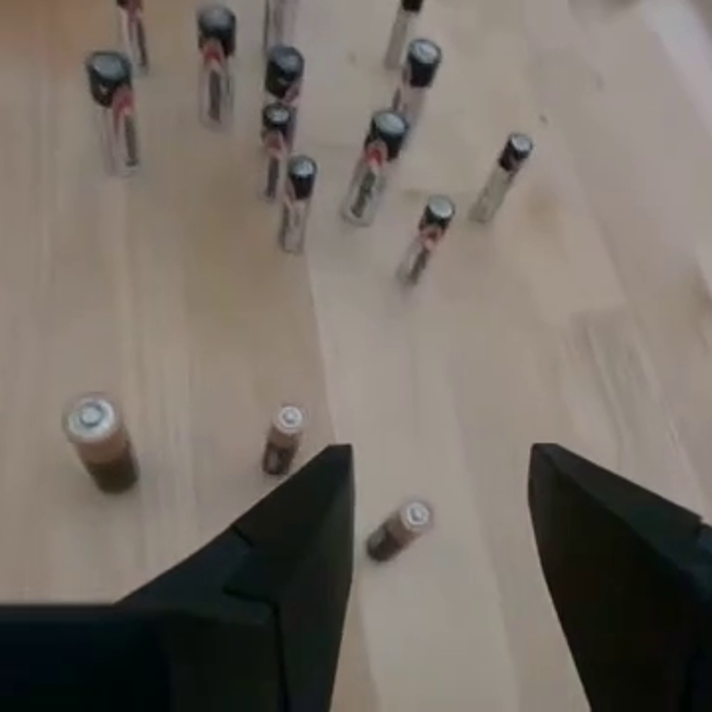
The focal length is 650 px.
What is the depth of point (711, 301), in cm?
29.2
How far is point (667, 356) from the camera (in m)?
0.272
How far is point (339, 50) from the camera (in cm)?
31.3
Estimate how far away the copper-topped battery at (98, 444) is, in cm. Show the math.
Physical span ≈ 1.2 cm
Edges: (80, 454), (126, 431)
Span in the image = √((126 − 80)² + (454 − 431)²) = 51 px
Distance from the camera = focal length × physical span ÷ span in the image = 650 × 1.2 ÷ 51 = 15.3 cm
